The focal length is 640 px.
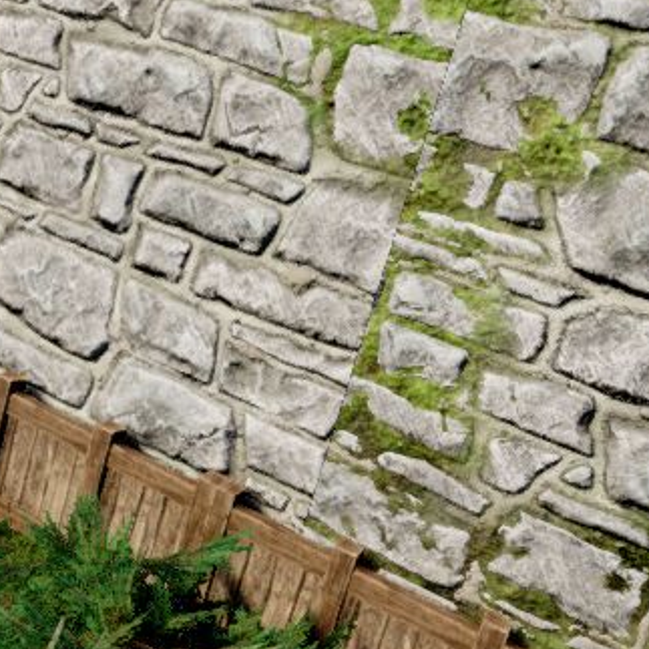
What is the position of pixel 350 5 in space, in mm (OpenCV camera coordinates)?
(184, -2143, 4126)

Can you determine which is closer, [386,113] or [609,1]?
[609,1]

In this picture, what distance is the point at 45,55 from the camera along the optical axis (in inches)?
205

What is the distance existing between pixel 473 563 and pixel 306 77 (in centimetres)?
338

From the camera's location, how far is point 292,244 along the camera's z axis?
4474mm

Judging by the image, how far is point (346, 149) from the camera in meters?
4.24

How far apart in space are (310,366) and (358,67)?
2.05 m

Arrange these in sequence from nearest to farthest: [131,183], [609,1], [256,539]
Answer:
[609,1] → [256,539] → [131,183]

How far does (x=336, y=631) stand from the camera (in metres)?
4.41

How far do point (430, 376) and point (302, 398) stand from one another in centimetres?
95

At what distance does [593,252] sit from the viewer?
363 centimetres

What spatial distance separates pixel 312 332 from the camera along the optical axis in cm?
447

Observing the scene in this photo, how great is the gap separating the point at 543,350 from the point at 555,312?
244 millimetres

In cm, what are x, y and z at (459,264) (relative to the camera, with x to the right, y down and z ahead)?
(86, -39, 397)

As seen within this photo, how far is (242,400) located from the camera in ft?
15.6

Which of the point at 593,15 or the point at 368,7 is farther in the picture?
the point at 368,7

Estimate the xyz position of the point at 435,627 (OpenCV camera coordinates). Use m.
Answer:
(0.71, 1.85, 4.09)

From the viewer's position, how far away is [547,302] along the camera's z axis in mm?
3773

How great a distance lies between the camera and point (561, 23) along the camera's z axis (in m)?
3.56

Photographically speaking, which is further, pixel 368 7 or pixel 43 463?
pixel 43 463

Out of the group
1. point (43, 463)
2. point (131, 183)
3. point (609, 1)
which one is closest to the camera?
point (609, 1)

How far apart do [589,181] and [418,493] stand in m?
2.24

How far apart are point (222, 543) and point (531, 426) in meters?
1.91
